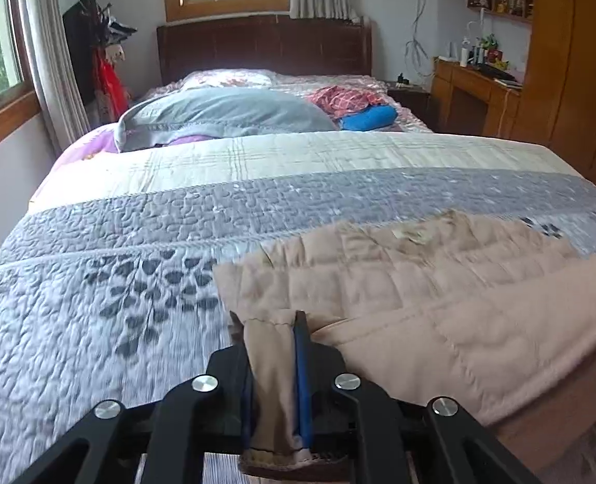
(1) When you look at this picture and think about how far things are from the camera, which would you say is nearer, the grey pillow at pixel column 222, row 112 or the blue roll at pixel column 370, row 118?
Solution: The grey pillow.
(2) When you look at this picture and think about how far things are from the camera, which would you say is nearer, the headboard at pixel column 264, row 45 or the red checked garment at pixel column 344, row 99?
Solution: The red checked garment.
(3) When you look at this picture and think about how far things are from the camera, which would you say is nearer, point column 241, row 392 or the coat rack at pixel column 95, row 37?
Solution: Point column 241, row 392.
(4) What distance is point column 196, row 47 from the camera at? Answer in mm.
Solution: Around 2102 mm.
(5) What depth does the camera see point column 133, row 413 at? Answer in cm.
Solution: Around 6.6 cm.
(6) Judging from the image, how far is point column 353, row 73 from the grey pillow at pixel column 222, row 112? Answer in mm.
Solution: Around 1951 mm.
